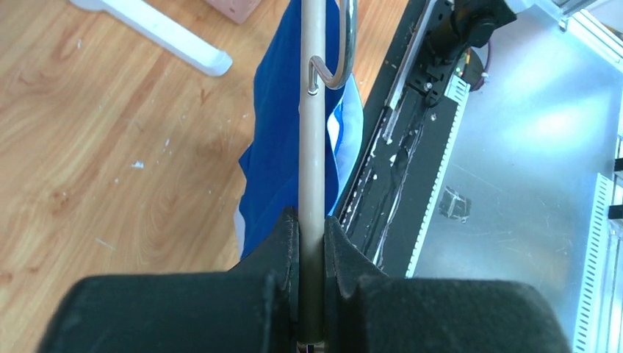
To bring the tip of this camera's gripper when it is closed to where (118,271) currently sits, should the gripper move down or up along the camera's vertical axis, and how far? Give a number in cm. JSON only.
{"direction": "down", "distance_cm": 8.1}

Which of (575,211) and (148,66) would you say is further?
(575,211)

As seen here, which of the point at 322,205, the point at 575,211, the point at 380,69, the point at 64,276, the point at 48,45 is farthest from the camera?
the point at 575,211

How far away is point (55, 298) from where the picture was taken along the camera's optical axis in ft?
1.051

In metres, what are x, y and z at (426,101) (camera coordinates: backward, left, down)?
(-0.513, -0.177, -0.127)

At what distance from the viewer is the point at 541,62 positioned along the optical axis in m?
0.634

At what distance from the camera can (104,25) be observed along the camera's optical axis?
381 millimetres

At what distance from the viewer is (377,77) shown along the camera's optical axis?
1.647 ft

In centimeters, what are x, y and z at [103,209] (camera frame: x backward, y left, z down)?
(-34.8, 23.6, 3.3)

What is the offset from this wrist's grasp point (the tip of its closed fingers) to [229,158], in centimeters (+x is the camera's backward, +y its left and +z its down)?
(-25.2, 11.0, -4.5)

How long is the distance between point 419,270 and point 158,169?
37.6cm

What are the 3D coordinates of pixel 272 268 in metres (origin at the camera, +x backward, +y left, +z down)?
(-0.083, 0.012, 0.023)

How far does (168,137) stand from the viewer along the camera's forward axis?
1.255ft

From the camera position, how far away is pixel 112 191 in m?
0.353

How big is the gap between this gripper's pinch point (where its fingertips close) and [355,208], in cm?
30.4

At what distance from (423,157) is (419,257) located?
0.154 m

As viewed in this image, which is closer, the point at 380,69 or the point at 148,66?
the point at 148,66

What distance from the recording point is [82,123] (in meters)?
0.355

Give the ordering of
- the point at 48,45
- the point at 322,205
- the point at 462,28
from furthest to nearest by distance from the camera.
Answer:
the point at 462,28, the point at 48,45, the point at 322,205

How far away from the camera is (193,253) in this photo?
0.369 meters

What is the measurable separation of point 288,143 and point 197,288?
5.57 inches

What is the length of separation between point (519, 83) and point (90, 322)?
2.396 feet

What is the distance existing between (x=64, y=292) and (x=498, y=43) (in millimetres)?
769

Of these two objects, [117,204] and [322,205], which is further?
[117,204]

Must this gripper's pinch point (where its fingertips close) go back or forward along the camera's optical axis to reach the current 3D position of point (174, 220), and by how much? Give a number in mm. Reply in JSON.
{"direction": "forward", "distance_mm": 220}

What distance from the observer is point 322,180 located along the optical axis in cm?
12.0

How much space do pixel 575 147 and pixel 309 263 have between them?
733 mm
